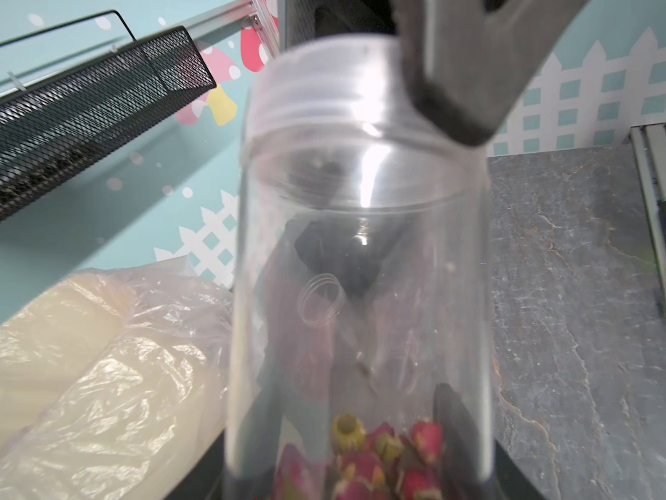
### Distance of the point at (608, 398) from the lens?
25.1 cm

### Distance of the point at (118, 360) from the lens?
16.6 cm

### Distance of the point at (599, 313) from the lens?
30.0 cm

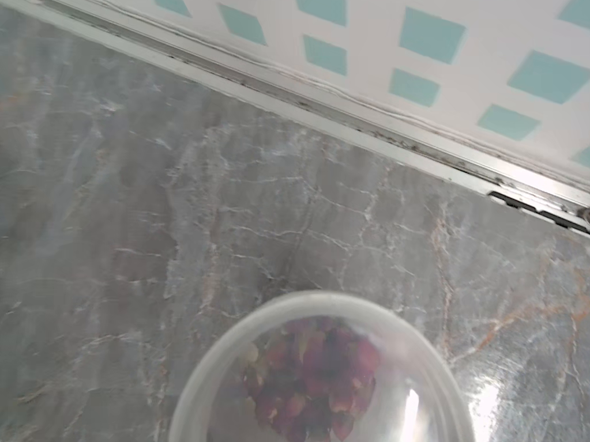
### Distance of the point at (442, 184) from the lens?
21.5 cm

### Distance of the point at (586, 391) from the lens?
18.4 cm

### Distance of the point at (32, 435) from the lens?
21.3 cm

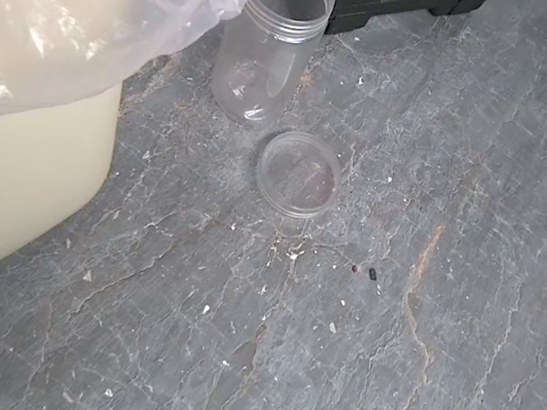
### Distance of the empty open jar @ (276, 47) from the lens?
35.2 cm

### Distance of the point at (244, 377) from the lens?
36.3 cm

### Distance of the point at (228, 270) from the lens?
38.8 cm

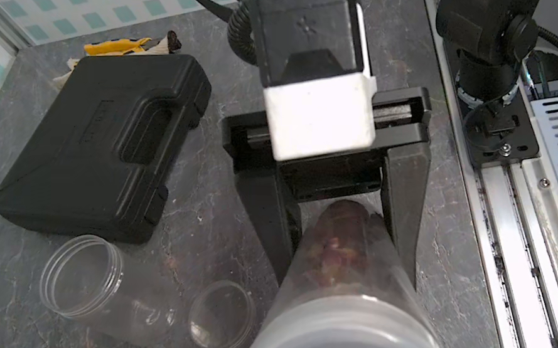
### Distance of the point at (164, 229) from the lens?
52.0 cm

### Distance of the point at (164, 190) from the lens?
52.8 cm

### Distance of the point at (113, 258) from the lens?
37.4 cm

